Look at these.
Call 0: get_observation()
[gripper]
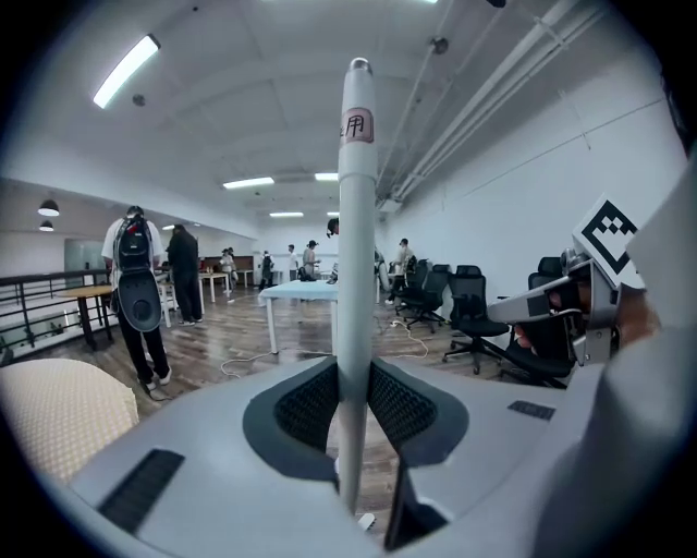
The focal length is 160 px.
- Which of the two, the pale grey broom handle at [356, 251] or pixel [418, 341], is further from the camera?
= pixel [418, 341]
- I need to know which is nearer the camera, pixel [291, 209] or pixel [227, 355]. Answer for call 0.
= pixel [227, 355]
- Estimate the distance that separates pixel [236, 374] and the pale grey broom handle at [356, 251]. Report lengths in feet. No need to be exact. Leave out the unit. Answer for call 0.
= 6
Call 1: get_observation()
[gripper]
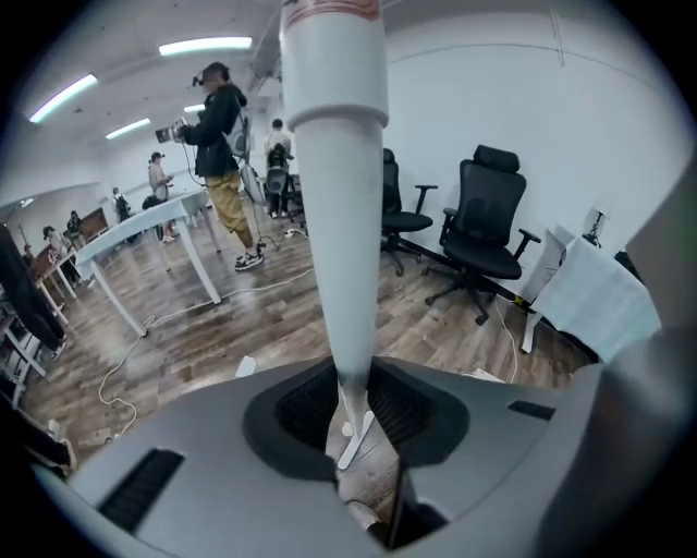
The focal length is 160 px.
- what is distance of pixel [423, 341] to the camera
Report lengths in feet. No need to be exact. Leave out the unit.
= 3
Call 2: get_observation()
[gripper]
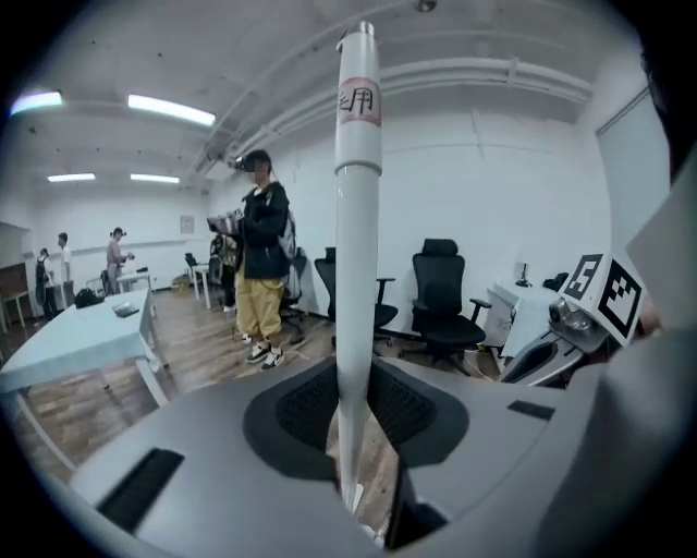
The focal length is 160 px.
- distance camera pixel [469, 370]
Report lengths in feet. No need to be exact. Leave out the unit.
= 4
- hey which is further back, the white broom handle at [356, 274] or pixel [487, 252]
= pixel [487, 252]
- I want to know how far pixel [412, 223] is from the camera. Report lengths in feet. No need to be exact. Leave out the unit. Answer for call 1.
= 4
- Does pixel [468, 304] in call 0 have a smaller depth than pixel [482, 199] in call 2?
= no
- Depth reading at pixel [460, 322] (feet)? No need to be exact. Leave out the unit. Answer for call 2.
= 4
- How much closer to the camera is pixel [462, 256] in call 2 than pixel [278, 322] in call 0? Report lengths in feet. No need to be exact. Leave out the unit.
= 4
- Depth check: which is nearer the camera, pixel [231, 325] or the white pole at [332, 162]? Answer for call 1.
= white pole at [332, 162]
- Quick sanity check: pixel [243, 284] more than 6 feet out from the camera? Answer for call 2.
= no
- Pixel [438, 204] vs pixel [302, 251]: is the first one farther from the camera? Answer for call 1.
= no
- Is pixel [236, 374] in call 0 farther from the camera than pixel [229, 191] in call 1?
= yes
